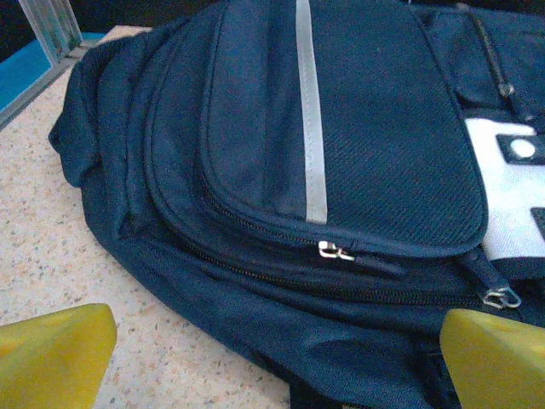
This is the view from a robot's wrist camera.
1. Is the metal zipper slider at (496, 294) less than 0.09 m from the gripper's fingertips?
no
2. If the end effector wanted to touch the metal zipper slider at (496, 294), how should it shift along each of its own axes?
0.101 m to the right; 0.033 m down; 0.050 m forward
